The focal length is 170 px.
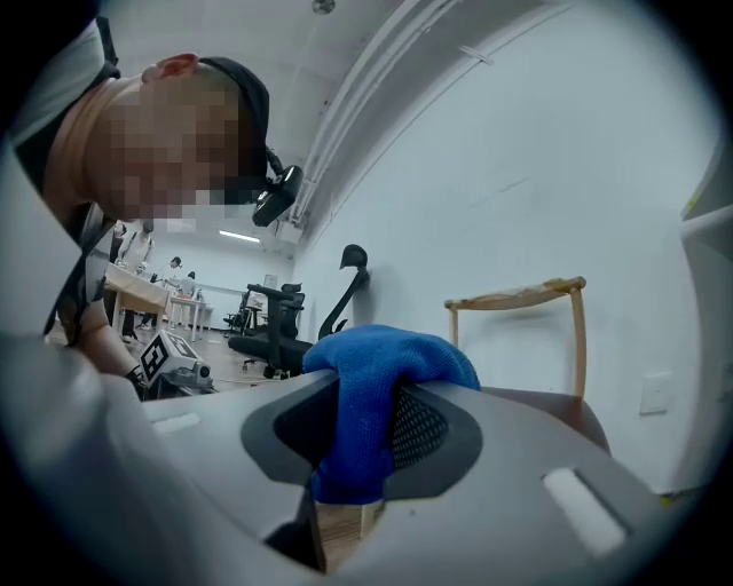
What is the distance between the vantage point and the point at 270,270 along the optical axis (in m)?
5.28

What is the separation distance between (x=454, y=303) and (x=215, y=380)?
6.135ft

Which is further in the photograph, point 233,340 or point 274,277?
point 274,277

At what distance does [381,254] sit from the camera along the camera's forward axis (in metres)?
1.17

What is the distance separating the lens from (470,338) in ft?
1.86

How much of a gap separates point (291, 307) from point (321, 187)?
2.81 meters

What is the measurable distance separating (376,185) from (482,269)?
1256 millimetres

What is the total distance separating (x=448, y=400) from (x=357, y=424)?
0.05 meters

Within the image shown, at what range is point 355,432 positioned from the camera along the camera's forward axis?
0.08 metres

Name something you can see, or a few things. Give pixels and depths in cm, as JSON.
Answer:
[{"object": "cloth", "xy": [378, 395], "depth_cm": 8.4}]

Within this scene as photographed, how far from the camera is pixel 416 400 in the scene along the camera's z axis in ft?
0.24

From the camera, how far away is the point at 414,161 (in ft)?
3.33

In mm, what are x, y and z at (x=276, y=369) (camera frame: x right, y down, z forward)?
(-446, 403, 757)

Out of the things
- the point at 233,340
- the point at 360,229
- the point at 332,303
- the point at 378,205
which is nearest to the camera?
the point at 233,340

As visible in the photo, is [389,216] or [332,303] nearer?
[389,216]

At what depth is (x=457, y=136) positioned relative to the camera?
0.70m

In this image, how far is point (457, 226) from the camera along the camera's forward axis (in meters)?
0.69

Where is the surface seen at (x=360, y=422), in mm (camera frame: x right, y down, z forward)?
(-4, 77, 84)
